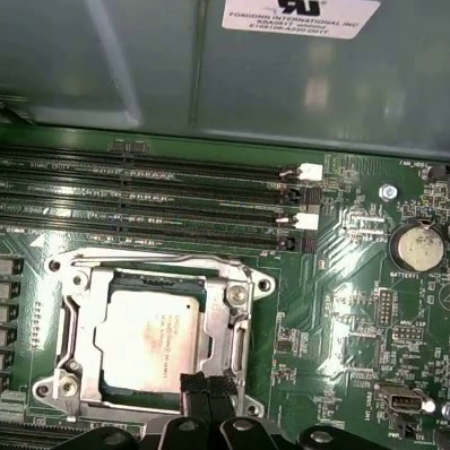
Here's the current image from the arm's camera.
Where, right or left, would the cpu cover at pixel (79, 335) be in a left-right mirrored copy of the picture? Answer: Right
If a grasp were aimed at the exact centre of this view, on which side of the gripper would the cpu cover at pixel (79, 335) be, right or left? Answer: Left
